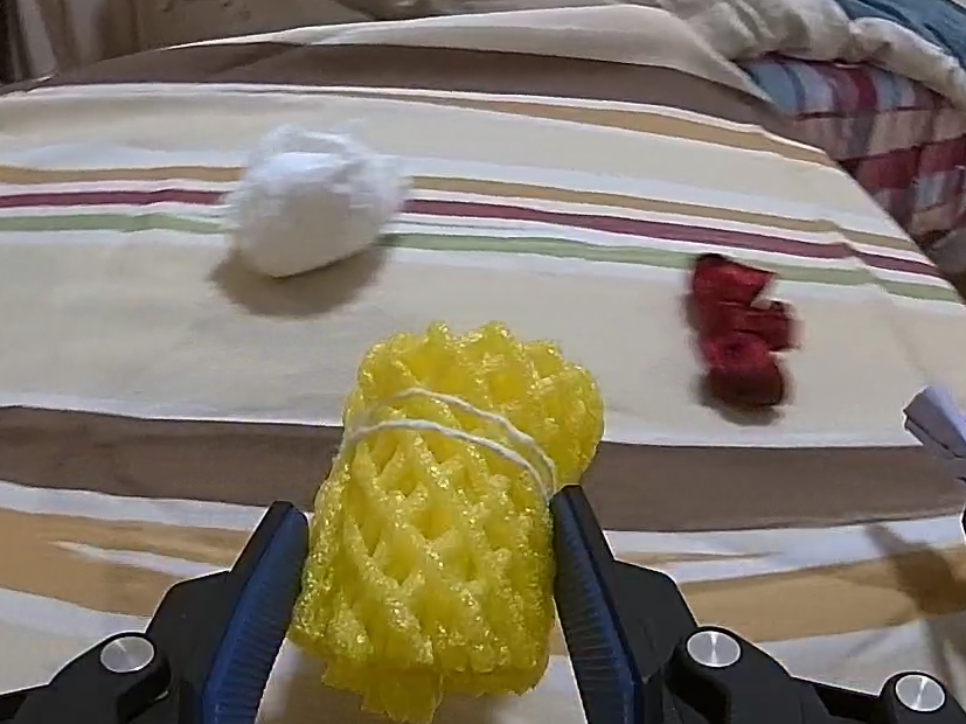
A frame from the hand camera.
(1) Which side of the frame, left or right, would you cut away to lose the white crumpled plastic-bag ball while keeping the dark red fabric bow?
Solution: Left.
(2) If someone accidentally deleted half the image and the white crumpled plastic-bag ball vanished, which half went, left or right?
Solution: Left.
(3) If this photo were flipped left to right, which half would the dark red fabric bow appear in, right or left?
Solution: Left.
